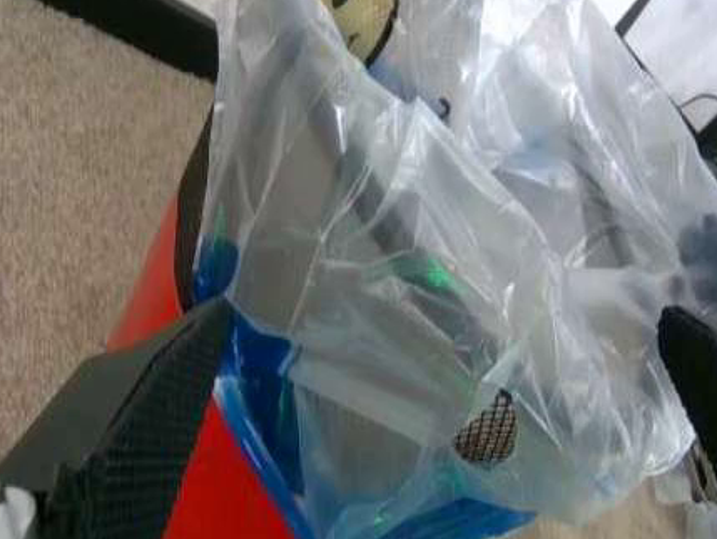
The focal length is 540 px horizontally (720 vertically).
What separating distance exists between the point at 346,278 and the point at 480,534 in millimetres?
93

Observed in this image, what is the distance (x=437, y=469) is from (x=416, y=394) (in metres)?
0.026

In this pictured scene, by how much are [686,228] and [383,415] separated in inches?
7.57

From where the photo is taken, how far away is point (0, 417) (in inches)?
12.49

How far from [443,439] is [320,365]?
4.2cm

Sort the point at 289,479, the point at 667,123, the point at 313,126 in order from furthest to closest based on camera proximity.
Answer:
the point at 667,123, the point at 289,479, the point at 313,126

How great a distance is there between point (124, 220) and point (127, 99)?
0.101 metres

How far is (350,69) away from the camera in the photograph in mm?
148

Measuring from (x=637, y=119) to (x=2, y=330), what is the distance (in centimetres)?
38.3

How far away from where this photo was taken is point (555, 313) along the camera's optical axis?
151 mm

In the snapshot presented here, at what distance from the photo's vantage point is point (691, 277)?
253mm

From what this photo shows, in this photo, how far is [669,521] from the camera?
775 mm

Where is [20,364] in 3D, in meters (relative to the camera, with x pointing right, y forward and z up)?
(-0.203, 0.337, -0.043)

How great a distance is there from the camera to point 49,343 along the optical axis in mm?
353

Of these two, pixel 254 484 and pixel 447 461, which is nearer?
pixel 447 461

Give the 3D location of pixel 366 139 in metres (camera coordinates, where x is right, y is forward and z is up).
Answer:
(0.003, 0.146, 0.025)

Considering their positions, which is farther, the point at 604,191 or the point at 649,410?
the point at 604,191

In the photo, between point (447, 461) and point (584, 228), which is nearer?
point (447, 461)

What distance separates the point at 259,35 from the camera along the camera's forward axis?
162 mm

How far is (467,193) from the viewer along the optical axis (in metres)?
0.150

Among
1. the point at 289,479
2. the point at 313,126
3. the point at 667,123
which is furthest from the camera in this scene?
the point at 667,123

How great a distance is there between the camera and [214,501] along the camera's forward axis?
0.801ft

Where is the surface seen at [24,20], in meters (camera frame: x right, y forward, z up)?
(-0.262, 0.454, 0.146)
